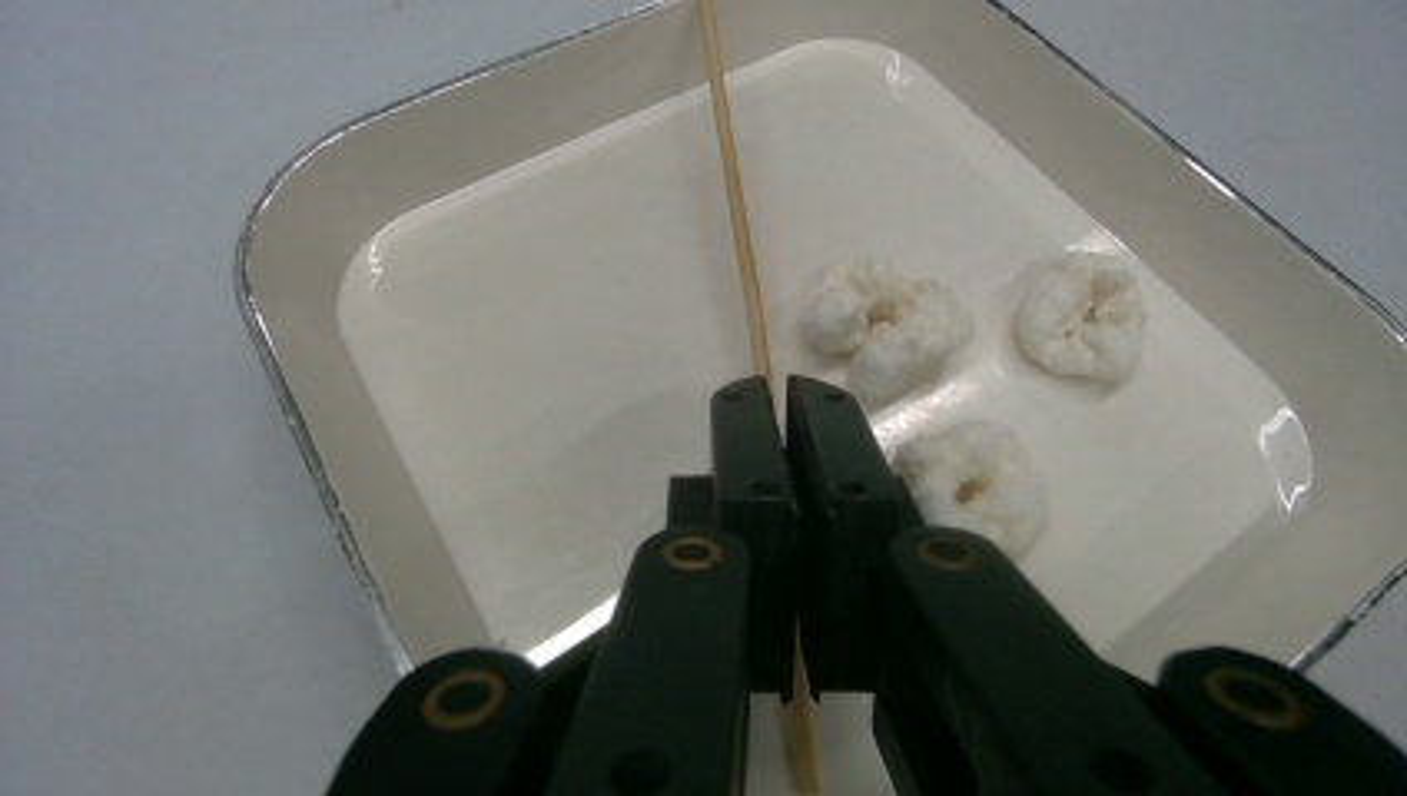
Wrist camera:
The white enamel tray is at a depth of 5.1 inches.
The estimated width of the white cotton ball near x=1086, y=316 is 0.8 inches.
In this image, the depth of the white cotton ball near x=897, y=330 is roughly 4.7 inches.
